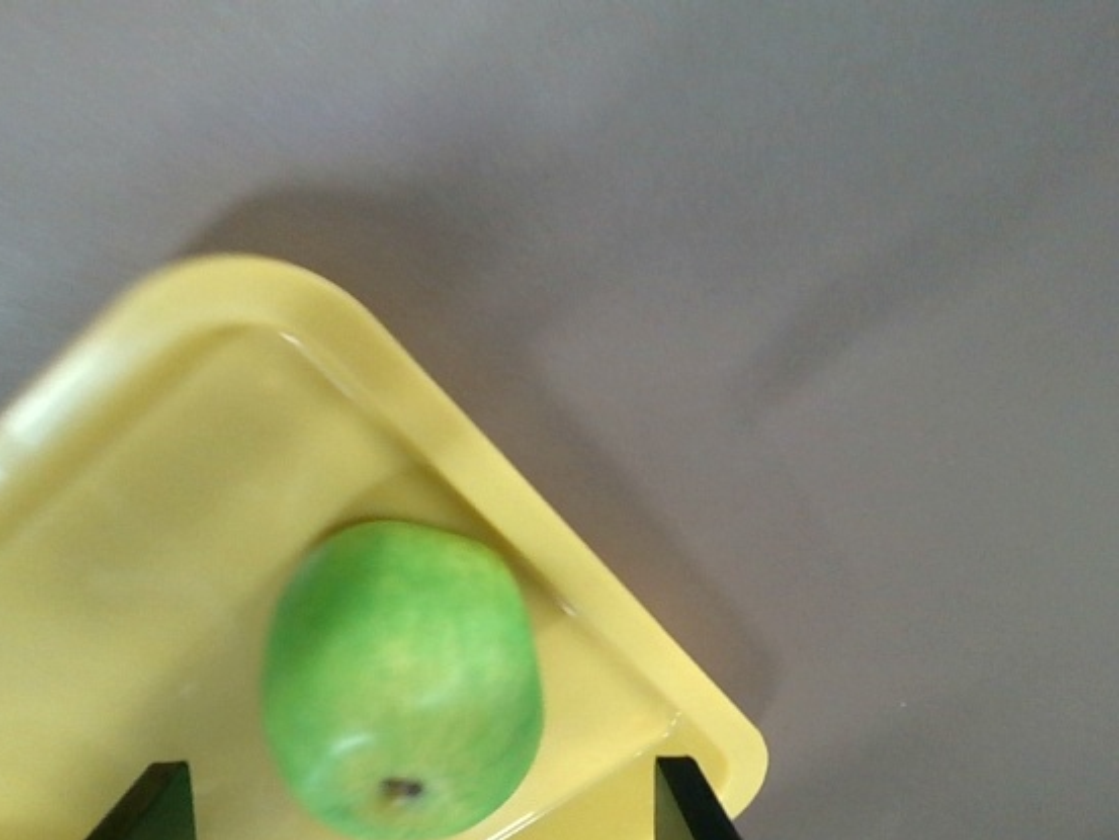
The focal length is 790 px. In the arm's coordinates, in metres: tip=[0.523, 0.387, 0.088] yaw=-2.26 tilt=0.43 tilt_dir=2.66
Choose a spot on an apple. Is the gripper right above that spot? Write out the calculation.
Apple: pixel (403, 679)
Going straight down, the gripper lands at: (418, 682)
Offset right in the image ~ -0.004 m
Offset up in the image ~ 0.000 m
Image right, in the arm's axes = (cos(yaw), sin(yaw)) = (cos(-2.26), sin(-2.26)) = (-0.636, -0.772)
Image up, in the arm's axes = (-sin(yaw), cos(yaw)) = (0.772, -0.636)
Move = offset right * image right + offset up * image up = -0.004 * (-0.636, -0.772) + 0.000 * (0.772, -0.636) = (0.003, 0.003) m
Target = tip + move = (0.523, 0.387) + (0.003, 0.003) = (0.526, 0.390) m
Distance to move = sqrt(0.003**2 + 0.003**2) = 0.004 m
Lined up (within 0.02 m)? 0.004 < 0.02, so yes
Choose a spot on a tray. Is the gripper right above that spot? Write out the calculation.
Tray: pixel (67, 426)
Going straight down, the gripper lands at: (418, 682)
Offset right in the image ~ -0.078 m
Offset up in the image ~ 0.057 m
Image right, in the arm's axes = (cos(yaw), sin(yaw)) = (cos(-2.26), sin(-2.26)) = (-0.636, -0.772)
Image up, in the arm's axes = (-sin(yaw), cos(yaw)) = (0.772, -0.636)
Move = offset right * image right + offset up * image up = -0.078 * (-0.636, -0.772) + 0.057 * (0.772, -0.636) = (0.094, 0.024) m
Target = tip + move = (0.523, 0.387) + (0.094, 0.024) = (0.617, 0.411) m
Distance to move = sqrt(0.094**2 + 0.024**2) = 0.097 m
Lined up (within 0.02 m)? 0.097 >= 0.02, so no
